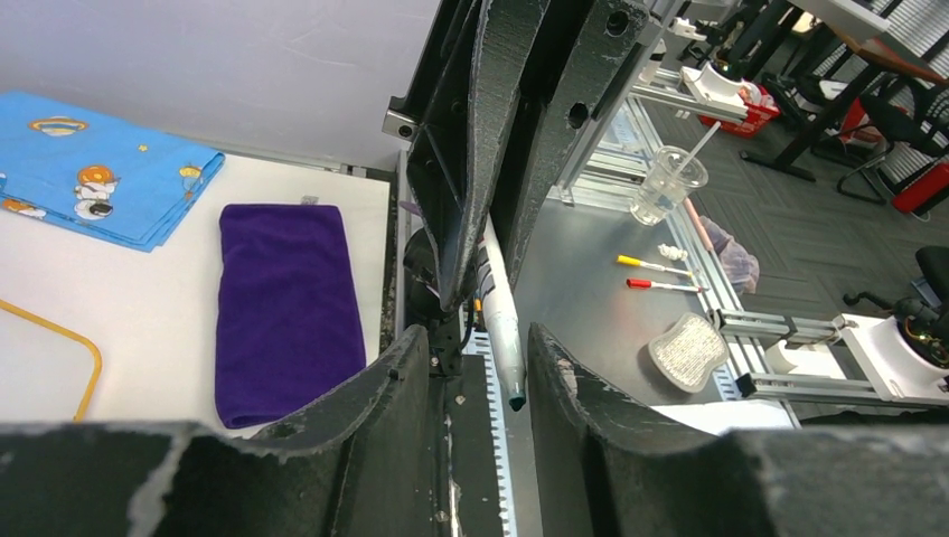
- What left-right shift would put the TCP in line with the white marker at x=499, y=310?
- right by 0.3 inches
